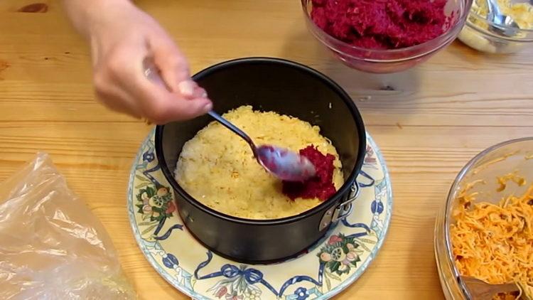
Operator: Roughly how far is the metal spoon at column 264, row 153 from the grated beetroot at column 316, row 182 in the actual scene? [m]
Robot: approx 0.058 m
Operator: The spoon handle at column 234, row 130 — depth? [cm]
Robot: About 77.7 cm from the camera.
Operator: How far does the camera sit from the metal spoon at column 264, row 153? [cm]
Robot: About 80.2 cm.
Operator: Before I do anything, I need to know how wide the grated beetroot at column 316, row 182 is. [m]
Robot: Maybe 0.053 m.
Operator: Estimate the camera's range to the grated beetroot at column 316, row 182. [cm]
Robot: 82.0 cm.
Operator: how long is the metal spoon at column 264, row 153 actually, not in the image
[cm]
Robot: It comes to about 17.7 cm.
